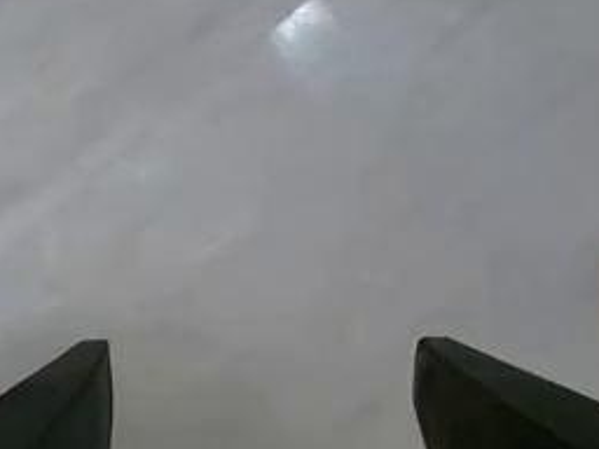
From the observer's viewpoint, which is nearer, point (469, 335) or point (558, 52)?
point (469, 335)

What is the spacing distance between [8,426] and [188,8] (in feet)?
0.388

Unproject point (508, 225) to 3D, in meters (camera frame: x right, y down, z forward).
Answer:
(0.048, 0.000, 0.184)

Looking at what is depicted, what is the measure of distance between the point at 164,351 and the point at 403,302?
0.178 feet

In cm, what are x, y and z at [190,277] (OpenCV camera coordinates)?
(-2.3, 1.1, 15.6)

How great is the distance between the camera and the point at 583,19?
20.5 centimetres

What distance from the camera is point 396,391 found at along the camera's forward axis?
0.166 m

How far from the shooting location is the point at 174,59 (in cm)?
16.6

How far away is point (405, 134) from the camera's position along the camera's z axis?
0.181 m

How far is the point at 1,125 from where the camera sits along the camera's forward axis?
150mm

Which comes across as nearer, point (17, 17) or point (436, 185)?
point (17, 17)

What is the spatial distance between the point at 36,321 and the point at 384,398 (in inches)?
2.96

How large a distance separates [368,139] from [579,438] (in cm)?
10.9

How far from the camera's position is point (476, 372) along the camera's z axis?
0.093 m

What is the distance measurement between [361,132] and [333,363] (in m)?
0.053

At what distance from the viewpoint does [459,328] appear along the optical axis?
17.5cm

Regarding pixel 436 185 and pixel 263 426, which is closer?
pixel 263 426

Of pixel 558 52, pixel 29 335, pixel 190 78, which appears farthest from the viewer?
pixel 558 52

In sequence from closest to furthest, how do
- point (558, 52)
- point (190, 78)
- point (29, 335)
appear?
1. point (29, 335)
2. point (190, 78)
3. point (558, 52)

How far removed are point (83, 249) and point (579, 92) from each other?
0.128 meters

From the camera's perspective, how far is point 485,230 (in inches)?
7.18

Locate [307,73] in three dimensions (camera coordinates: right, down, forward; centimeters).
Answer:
(0.1, -3.4, 17.6)

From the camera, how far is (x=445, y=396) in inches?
3.85
